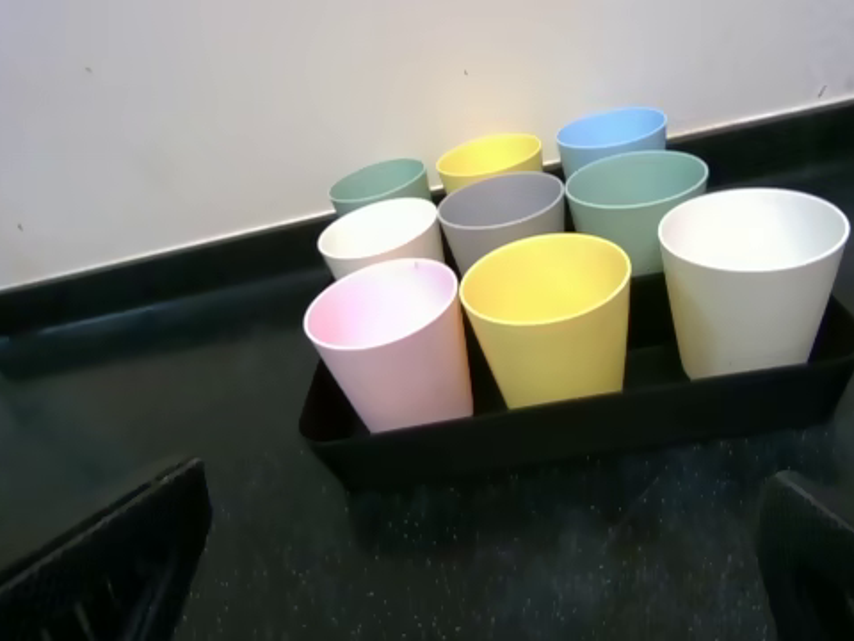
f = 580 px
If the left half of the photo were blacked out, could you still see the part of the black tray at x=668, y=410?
yes

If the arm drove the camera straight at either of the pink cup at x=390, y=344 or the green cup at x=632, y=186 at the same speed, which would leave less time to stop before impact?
the pink cup

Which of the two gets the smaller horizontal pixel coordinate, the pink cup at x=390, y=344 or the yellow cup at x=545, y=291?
the pink cup

